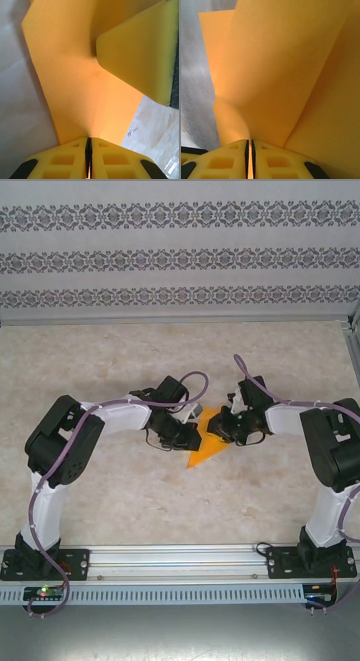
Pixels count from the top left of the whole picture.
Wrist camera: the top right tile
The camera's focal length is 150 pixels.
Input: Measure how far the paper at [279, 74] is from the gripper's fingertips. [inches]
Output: Estimated at 2.1 in.
